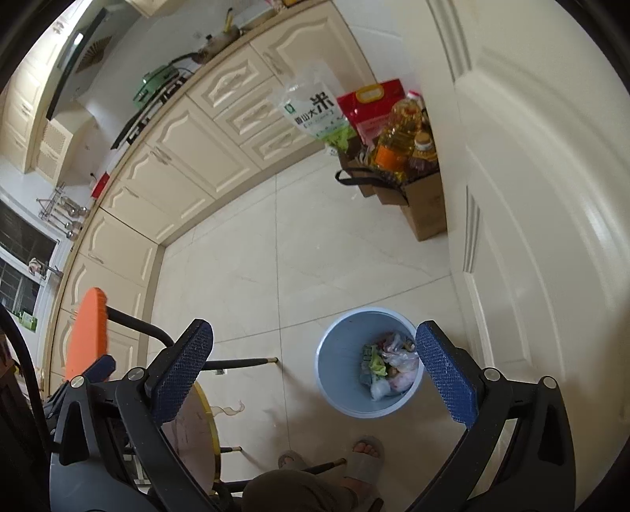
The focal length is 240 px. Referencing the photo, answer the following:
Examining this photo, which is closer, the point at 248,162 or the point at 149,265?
the point at 248,162

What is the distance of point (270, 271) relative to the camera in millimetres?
1076

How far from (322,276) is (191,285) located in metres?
0.90

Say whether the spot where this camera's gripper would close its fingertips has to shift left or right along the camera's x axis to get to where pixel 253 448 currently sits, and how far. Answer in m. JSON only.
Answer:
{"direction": "left", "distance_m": 0.232}

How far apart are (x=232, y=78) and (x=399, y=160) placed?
33.57 inches

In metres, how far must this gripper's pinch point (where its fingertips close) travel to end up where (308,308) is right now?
0.78

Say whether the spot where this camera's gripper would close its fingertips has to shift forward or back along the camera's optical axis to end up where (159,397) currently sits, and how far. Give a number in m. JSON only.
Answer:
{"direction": "back", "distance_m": 0.062}

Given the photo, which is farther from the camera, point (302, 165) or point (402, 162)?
point (302, 165)

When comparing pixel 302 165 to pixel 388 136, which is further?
pixel 302 165

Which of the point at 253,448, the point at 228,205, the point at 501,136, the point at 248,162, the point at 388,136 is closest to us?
the point at 501,136

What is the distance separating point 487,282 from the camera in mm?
308

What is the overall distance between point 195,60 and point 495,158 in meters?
1.44

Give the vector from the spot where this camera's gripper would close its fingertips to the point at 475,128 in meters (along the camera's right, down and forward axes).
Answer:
(0.136, -0.142, 0.021)

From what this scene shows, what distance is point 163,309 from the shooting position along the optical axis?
57.04 inches

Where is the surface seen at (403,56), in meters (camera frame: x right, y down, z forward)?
(0.240, -0.522, 0.451)

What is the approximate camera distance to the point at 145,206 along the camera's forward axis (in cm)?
141.0

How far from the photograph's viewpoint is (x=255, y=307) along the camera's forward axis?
1024mm

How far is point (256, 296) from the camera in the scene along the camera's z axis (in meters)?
1.05

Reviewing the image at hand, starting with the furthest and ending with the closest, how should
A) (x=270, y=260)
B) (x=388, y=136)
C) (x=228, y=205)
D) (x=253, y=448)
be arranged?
(x=228, y=205), (x=270, y=260), (x=253, y=448), (x=388, y=136)

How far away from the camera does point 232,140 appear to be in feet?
3.76

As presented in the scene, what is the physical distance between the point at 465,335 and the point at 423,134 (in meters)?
0.57

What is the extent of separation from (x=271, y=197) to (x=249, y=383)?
955 millimetres

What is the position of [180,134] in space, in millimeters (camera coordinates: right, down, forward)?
(-704, -643, 1048)

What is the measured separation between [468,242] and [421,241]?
457 mm

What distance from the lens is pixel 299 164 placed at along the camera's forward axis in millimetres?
1322

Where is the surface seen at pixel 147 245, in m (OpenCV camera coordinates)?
(-1.346, -0.073, 1.660)

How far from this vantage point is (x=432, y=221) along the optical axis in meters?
0.69
